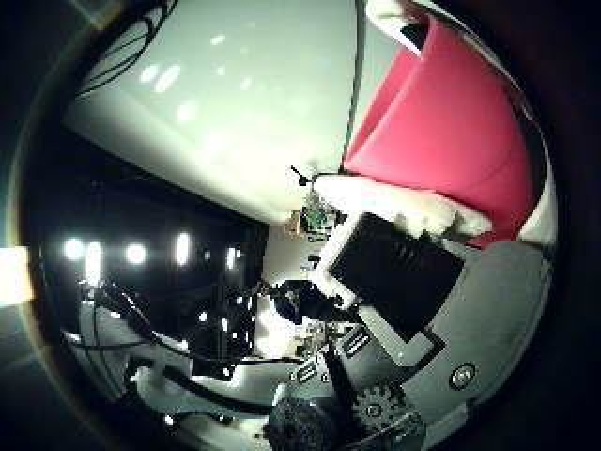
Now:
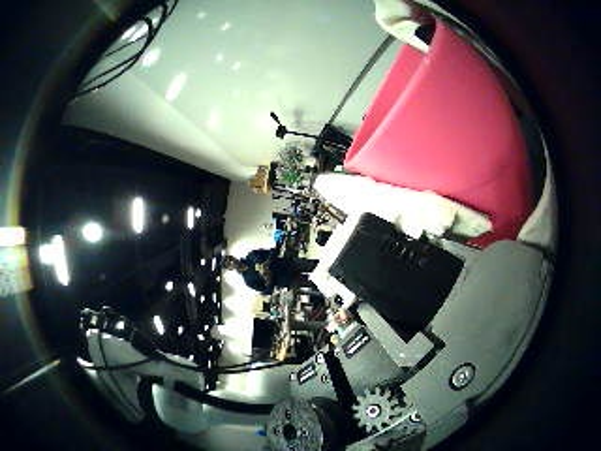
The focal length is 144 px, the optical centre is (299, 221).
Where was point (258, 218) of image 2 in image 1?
[295, 261]
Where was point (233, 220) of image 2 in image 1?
[272, 263]
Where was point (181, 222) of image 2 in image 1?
[221, 260]
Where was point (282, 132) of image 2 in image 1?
[304, 181]
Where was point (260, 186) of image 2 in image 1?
[294, 230]
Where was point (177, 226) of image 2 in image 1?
[217, 264]
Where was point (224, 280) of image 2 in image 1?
[258, 320]
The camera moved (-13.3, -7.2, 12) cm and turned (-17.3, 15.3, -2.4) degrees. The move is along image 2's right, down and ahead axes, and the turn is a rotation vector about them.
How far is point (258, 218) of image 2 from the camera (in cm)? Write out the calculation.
In image 1: (295, 261)
Lens distortion: small
Without the rotation = (295, 261) rotated by (17.3, -15.3, 2.4) degrees = (255, 216)
Parallax in x = 255 - 258 = -3 px, too small to triangulate
Depth by eye ~ 647.6 cm
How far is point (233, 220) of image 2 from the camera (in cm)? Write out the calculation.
In image 1: (272, 263)
Lens distortion: small
Without the rotation = (272, 263) rotated by (17.3, -15.3, 2.4) degrees = (230, 218)
Parallax in x = 230 - 233 = -3 px, too small to triangulate
Depth by eye ~ 637.0 cm
